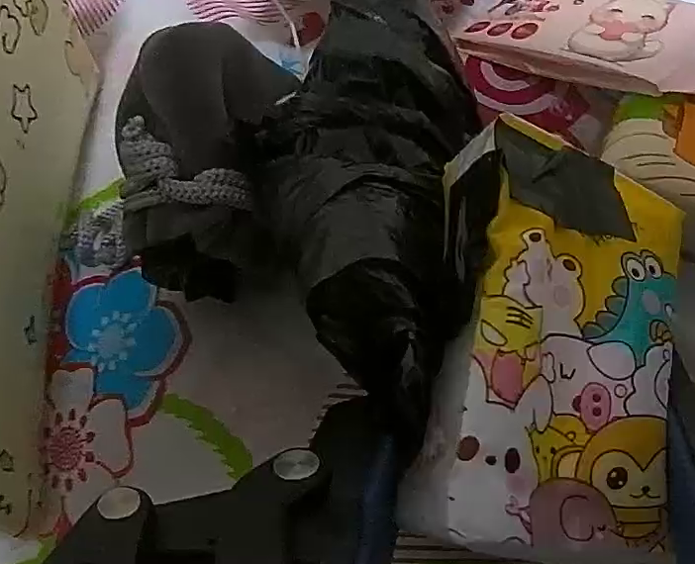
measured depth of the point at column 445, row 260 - 0.100 m
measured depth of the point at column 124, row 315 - 0.154 m
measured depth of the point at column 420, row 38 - 0.123 m
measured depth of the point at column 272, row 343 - 0.145 m
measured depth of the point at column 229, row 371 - 0.143 m
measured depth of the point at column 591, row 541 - 0.083 m
